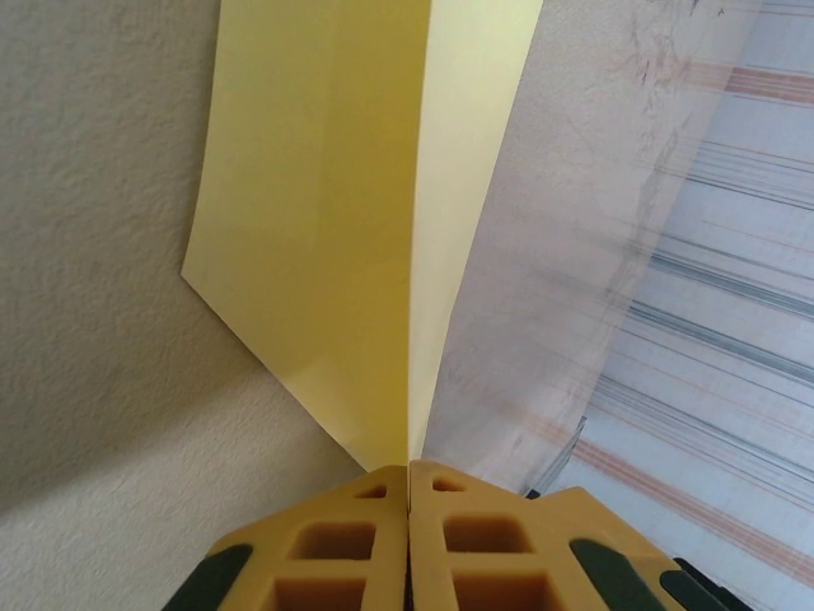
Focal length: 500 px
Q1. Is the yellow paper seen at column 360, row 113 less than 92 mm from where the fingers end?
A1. Yes.

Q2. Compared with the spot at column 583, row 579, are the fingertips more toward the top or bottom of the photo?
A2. Top.

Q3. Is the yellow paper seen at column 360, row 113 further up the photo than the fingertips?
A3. Yes.

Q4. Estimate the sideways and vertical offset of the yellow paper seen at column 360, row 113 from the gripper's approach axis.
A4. Left 7 mm, up 65 mm.

